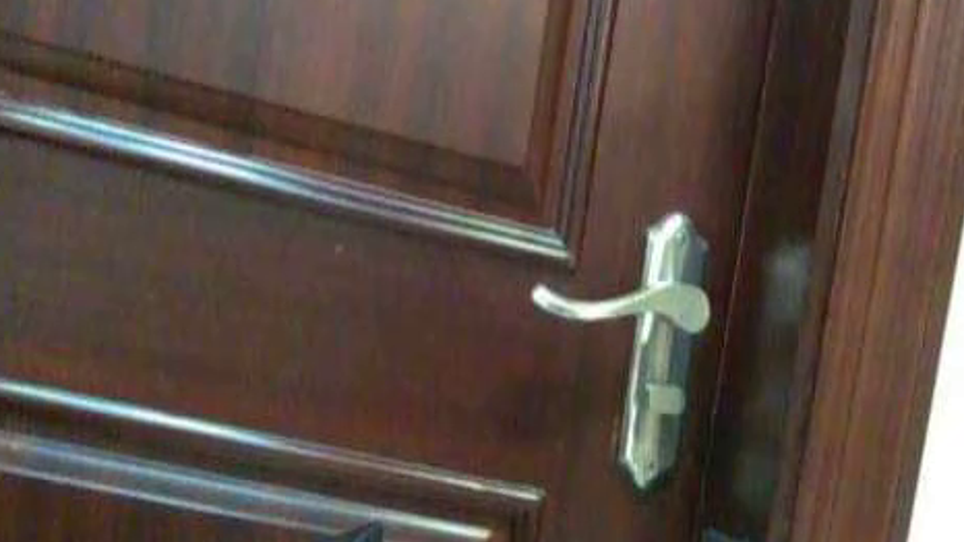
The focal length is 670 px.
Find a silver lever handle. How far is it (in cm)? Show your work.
Pixel: (677, 303)
Edges: (543, 309), (708, 309)
Span in pixels = 708 − 543 = 165 px
Actual span ≈ 10.8 cm
Depth = focal length × actual span ÷ span in pixels = 670 × 10.8 ÷ 165 = 43.9 cm
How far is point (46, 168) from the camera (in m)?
0.42
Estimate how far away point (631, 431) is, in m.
0.47
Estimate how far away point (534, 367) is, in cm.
46.8
